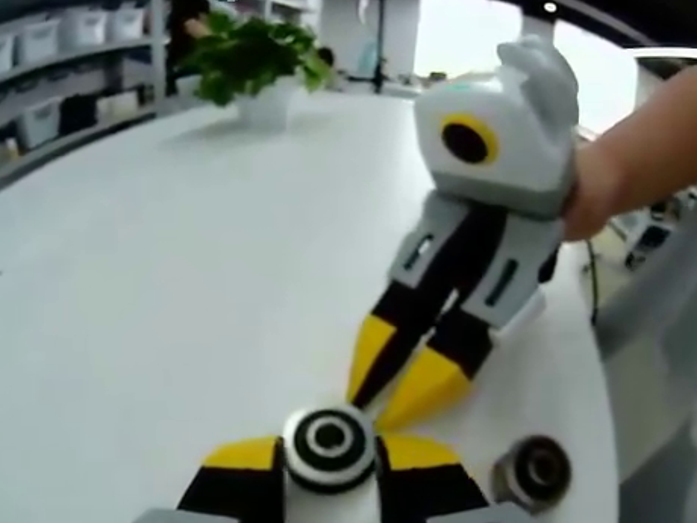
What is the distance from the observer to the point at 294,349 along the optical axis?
184 millimetres

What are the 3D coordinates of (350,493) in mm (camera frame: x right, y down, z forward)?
(3, 102, 116)

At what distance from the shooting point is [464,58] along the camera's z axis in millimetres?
3947

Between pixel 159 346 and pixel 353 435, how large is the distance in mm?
133

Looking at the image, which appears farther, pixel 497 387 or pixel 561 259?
pixel 561 259

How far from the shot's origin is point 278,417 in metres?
0.15

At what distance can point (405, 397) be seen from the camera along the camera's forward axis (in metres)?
0.13

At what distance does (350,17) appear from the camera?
3.75 meters

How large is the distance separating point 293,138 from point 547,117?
56.8cm

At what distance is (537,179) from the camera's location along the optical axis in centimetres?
12.0

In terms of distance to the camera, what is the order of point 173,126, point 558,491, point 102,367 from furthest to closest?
point 173,126, point 102,367, point 558,491

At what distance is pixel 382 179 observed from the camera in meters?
0.43

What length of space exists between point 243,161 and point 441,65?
191.20 inches

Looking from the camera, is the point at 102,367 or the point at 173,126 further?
the point at 173,126

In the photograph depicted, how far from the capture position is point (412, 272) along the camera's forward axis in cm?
16.4

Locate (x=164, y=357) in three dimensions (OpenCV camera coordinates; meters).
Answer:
(-0.111, 0.057, 0.167)

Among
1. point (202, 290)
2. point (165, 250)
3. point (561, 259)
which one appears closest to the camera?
point (202, 290)

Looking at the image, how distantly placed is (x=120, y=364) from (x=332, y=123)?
2.415ft

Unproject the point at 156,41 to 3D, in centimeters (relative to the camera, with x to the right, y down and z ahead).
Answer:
(-123.2, -152.6, 150.8)

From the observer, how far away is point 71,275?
220 mm

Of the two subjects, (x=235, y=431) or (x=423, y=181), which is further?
(x=423, y=181)

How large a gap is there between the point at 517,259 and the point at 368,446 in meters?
0.10

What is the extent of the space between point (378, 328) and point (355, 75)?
206.1 cm
